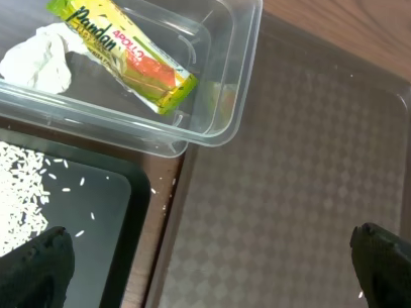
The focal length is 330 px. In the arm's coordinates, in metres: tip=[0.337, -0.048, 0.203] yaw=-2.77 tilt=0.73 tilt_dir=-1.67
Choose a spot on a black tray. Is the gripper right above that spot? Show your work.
Black tray: pixel (112, 222)
Spot straight below the gripper: (118, 204)
Offset right in the image ≈ -0.005 m
Offset up in the image ≈ -0.015 m
Image right, in the arm's axes = (cos(yaw), sin(yaw)) = (cos(-2.77), sin(-2.77)) = (-0.932, -0.363)
Image up, in the arm's axes = (-sin(yaw), cos(yaw)) = (0.363, -0.932)
Move = offset right · image right + offset up · image up = -0.005 · (-0.932, -0.363) + (-0.015) · (0.363, -0.932) = (-0.001, 0.016) m
Target = tip + move = (0.337, -0.048) + (-0.001, 0.016) = (0.336, -0.032) m
Distance to move = √((-0.001)² + 0.016²) = 0.016 m
Lined up (within 0.02 m)? 0.016 < 0.02, so yes
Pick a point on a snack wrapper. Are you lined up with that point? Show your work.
Snack wrapper: pixel (122, 44)
Spot straight below the gripper: (118, 204)
Offset right in the image ≈ -0.008 m
Offset up in the image ≈ 0.140 m
Image right, in the arm's axes = (cos(yaw), sin(yaw)) = (cos(-2.77), sin(-2.77)) = (-0.932, -0.363)
Image up, in the arm's axes = (-sin(yaw), cos(yaw)) = (0.363, -0.932)
Move = offset right · image right + offset up · image up = -0.008 · (-0.932, -0.363) + 0.140 · (0.363, -0.932) = (0.058, -0.128) m
Target = tip + move = (0.337, -0.048) + (0.058, -0.128) = (0.395, -0.176) m
Distance to move = √(0.058² + (-0.128)²) = 0.141 m
Lined up (within 0.02 m)? 0.141 ≥ 0.02, so no
